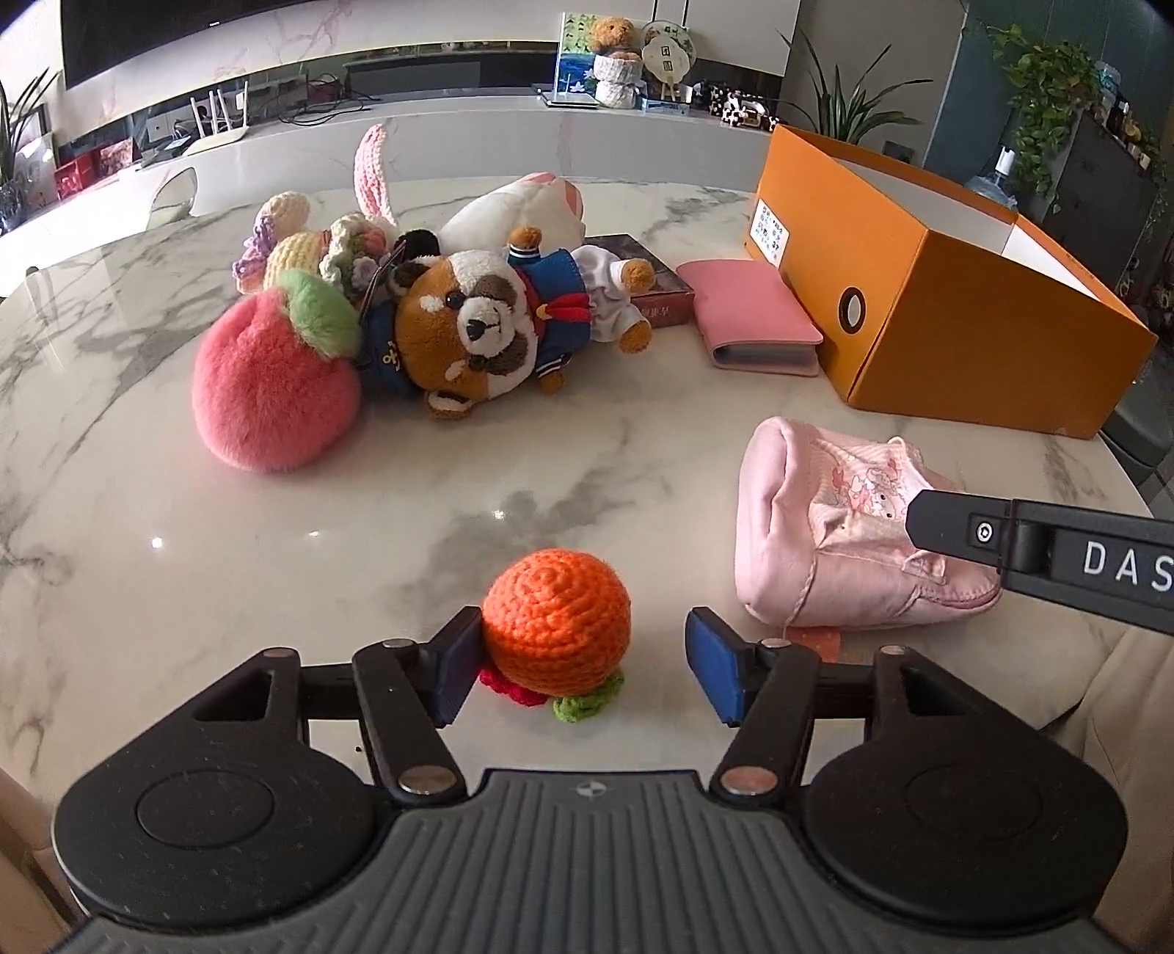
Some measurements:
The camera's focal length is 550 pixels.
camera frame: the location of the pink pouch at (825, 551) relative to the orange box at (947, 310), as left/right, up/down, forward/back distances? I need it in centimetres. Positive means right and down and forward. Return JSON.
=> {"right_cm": -10.8, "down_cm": 11.6, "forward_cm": -5.8}
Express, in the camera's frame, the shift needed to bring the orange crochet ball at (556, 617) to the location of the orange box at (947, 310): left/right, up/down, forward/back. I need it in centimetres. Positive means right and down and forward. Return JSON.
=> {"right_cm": 19.7, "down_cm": -12.6, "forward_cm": 10.3}
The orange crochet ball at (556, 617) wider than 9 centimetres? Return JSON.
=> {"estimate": false}
